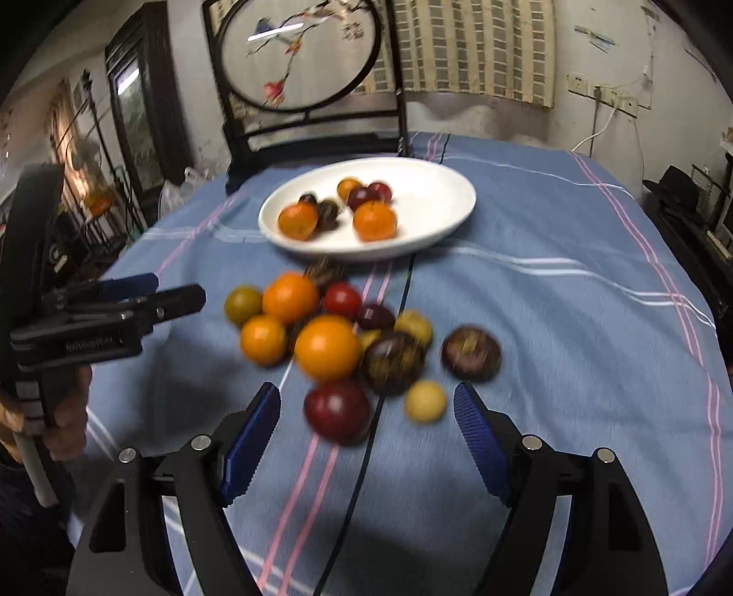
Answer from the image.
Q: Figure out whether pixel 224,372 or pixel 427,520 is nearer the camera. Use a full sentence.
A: Between pixel 427,520 and pixel 224,372, the one closer to the camera is pixel 427,520.
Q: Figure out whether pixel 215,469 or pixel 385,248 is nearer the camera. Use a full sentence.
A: Between pixel 385,248 and pixel 215,469, the one closer to the camera is pixel 215,469.
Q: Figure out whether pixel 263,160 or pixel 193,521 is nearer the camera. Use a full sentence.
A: Between pixel 193,521 and pixel 263,160, the one closer to the camera is pixel 193,521.
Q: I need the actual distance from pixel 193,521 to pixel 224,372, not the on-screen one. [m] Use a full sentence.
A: As the crow flies, pixel 193,521 to pixel 224,372 is 0.175 meters.
